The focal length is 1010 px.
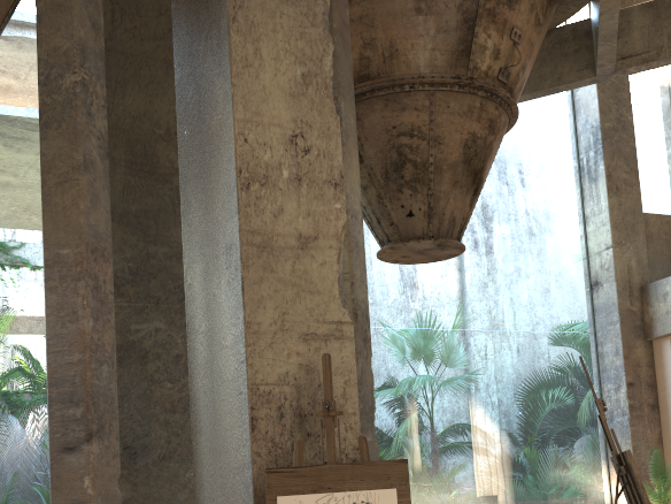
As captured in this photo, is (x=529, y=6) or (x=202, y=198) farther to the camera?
(x=529, y=6)

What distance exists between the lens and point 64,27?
6.89 meters

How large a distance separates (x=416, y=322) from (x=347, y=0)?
46.8m

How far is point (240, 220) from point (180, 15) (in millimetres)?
1809

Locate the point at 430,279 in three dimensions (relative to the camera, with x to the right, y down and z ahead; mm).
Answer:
(5110, 1471, 54586)

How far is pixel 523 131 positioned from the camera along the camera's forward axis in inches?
2322

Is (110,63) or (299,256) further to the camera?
(110,63)

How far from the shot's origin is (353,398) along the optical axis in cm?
538

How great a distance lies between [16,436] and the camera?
39.6 meters

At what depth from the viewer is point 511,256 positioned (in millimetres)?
57048

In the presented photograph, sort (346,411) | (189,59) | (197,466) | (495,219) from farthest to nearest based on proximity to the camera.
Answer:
(495,219) → (189,59) → (197,466) → (346,411)

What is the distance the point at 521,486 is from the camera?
175 feet

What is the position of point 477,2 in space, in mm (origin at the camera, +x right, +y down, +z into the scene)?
(1193, -2055, 8794)

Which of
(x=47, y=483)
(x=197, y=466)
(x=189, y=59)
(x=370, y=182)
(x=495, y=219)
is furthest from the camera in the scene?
(x=495, y=219)

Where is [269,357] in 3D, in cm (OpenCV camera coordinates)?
(-34, 55, 526)

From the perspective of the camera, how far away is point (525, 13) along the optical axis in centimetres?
915

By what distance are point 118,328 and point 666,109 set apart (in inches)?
1855

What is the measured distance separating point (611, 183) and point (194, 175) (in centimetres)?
848

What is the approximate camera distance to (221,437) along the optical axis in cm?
554

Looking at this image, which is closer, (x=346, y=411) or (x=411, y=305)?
(x=346, y=411)

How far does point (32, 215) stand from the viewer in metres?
49.7

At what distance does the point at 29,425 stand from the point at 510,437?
24.1 m

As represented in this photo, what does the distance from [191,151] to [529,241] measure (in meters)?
51.0
